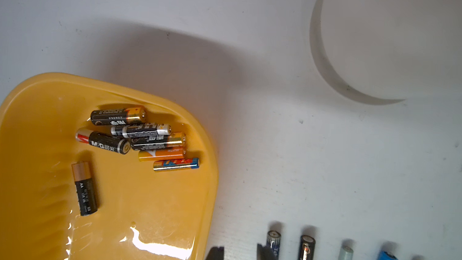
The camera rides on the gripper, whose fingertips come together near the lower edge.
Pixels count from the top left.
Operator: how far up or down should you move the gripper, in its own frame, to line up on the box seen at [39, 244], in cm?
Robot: Down by 7.7 cm
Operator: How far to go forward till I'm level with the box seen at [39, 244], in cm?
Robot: About 6.6 cm
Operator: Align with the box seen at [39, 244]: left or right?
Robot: Left
